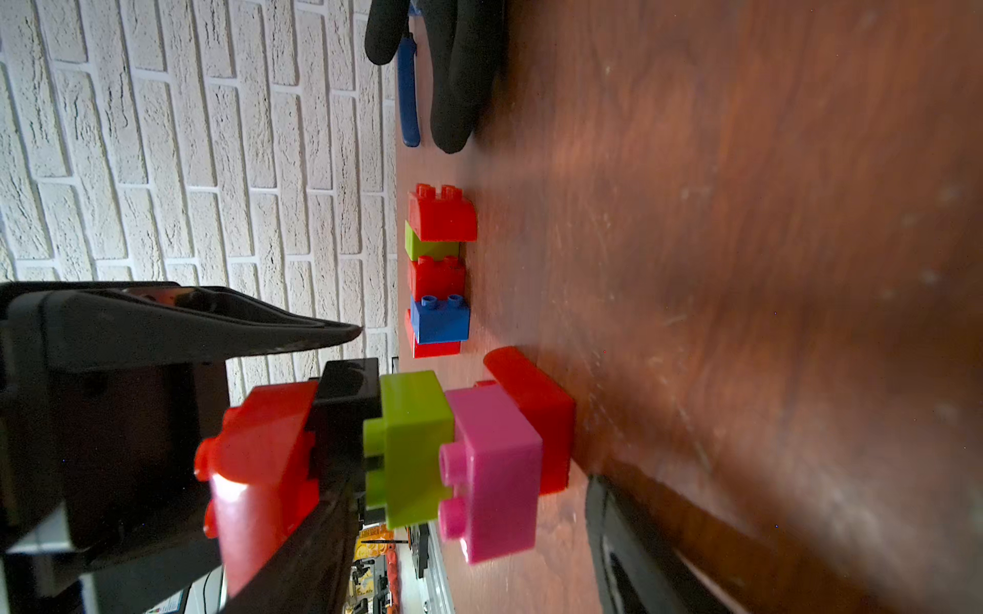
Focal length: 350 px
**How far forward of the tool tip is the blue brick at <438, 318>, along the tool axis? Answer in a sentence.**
The blue brick at <438, 318> is 11.4 centimeters ahead.

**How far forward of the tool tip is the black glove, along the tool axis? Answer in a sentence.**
The black glove is 10.2 centimeters ahead.

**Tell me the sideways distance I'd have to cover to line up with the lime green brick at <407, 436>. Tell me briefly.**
Approximately 1.8 centimeters to the left.

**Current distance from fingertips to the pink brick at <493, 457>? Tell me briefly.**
2.0 centimeters in a straight line.

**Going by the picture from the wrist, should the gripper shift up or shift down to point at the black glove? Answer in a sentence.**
Go up to aim at the black glove.

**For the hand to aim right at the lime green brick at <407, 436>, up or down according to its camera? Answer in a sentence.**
Nudge it up.

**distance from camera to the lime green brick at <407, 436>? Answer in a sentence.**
That's 9.2 centimeters.

